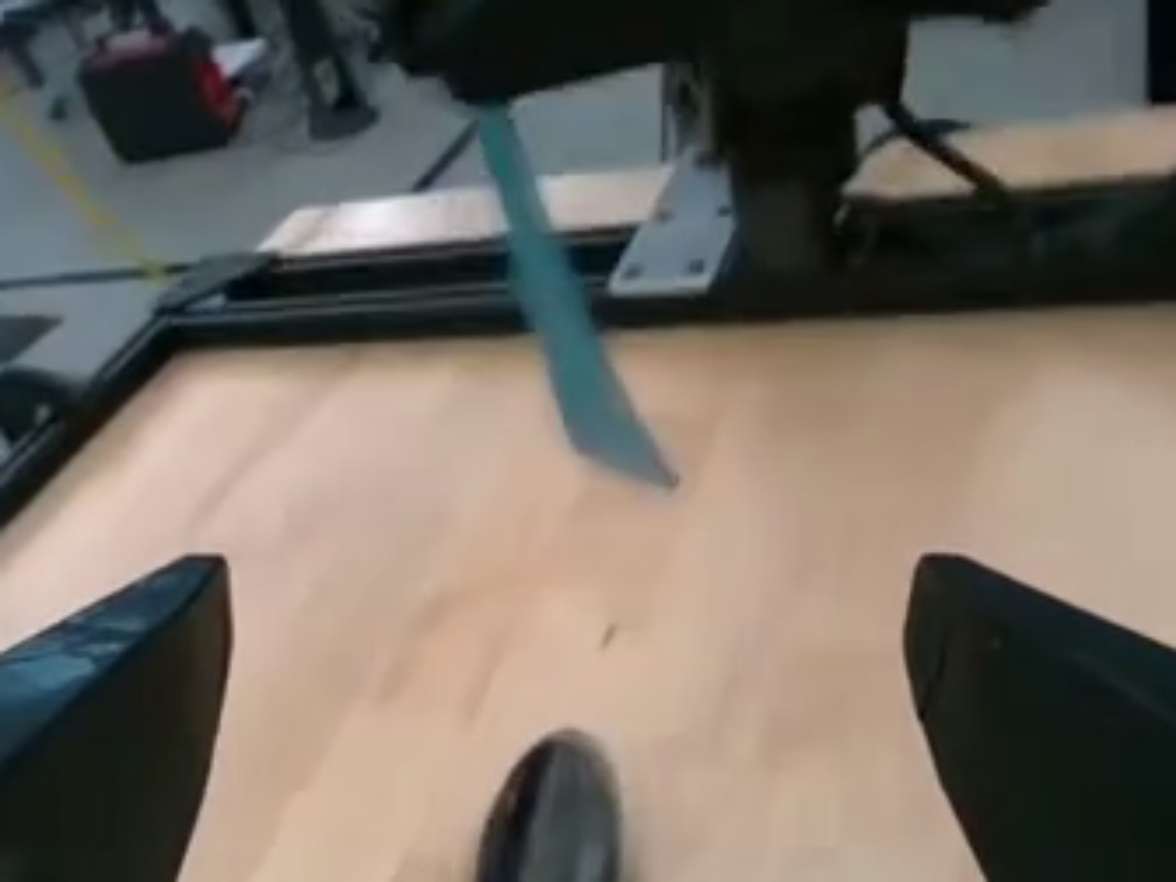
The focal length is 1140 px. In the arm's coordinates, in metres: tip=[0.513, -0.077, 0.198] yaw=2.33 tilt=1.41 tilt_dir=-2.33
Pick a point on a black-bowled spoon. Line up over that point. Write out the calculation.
Black-bowled spoon: at (544, 855)
Where the gripper would land: below the picture
Gap right in the picture ≈ -0.037 m
Gap up in the picture ≈ 0.114 m
Picture right, in the arm's axes = (cos(yaw), sin(yaw)) = (cos(2.33), sin(2.33)) = (-0.688, 0.725)
Picture up, in the arm's axes = (-sin(yaw), cos(yaw)) = (-0.725, -0.688)
Move = gap right × picture right + gap up × picture up = -0.037 × (-0.688, 0.725) + 0.114 × (-0.725, -0.688) = (-0.057, -0.105) m
New position = tip + move = (0.513, -0.077) + (-0.057, -0.105) = (0.456, -0.182) m
Length of the move = √((-0.057)² + (-0.105)²) = 0.119 m
Lined up before the move (within 0.02 m)? 0.119 ≥ 0.02, so no
